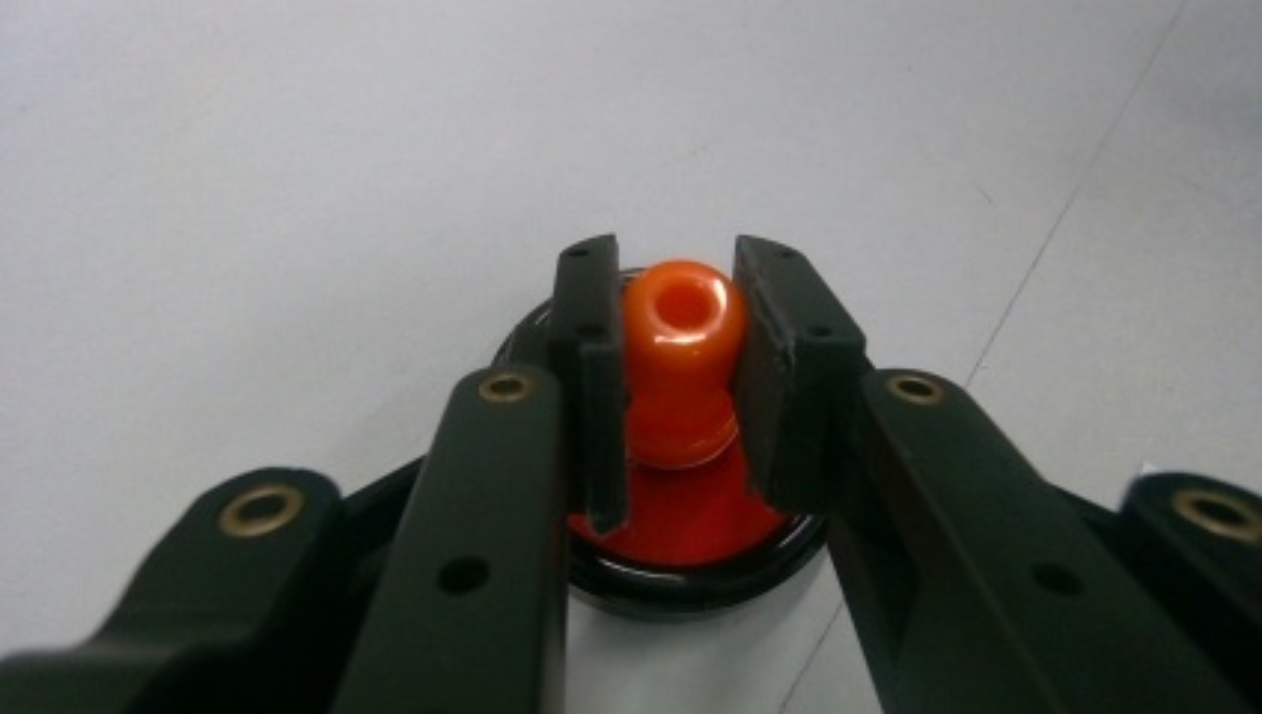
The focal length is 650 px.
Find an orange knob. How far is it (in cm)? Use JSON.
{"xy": [680, 301], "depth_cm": 9.8}
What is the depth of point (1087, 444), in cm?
13.3
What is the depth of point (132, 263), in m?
0.142
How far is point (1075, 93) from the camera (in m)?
0.201
